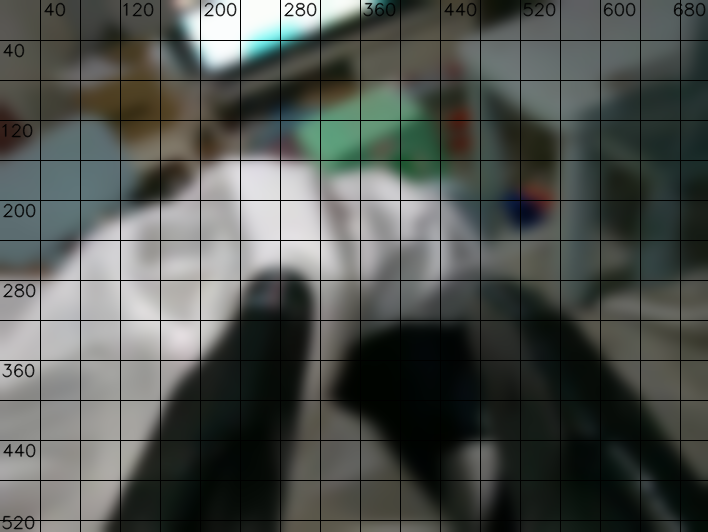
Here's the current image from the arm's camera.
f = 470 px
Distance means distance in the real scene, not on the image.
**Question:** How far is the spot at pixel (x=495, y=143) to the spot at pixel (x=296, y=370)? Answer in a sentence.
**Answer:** distance from the spot at pixel (x=495, y=143) to the spot at pixel (x=296, y=370) is roughly 121.2 centimetres

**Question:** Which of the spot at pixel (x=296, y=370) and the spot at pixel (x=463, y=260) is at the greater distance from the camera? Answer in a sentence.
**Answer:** Between the spot at pixel (x=296, y=370) and the spot at pixel (x=463, y=260), the object deeper in the scene is the spot at pixel (x=463, y=260).

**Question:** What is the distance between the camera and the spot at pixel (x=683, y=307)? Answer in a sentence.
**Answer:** The distance from the camera to the spot at pixel (x=683, y=307) is 91.1 centimetres.

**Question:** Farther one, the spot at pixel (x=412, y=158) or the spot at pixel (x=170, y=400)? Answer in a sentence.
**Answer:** Measured from the camera, the farther of the spot at pixel (x=412, y=158) and the spot at pixel (x=170, y=400) is the spot at pixel (x=412, y=158).

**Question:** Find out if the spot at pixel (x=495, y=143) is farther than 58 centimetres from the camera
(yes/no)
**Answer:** Yes

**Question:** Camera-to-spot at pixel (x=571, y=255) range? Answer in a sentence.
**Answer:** The spot at pixel (x=571, y=255) lies at roughly 93.1 centimetres from the camera.

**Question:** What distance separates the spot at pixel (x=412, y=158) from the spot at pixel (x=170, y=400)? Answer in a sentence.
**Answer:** The spot at pixel (x=412, y=158) and the spot at pixel (x=170, y=400) are 96.5 centimetres apart.

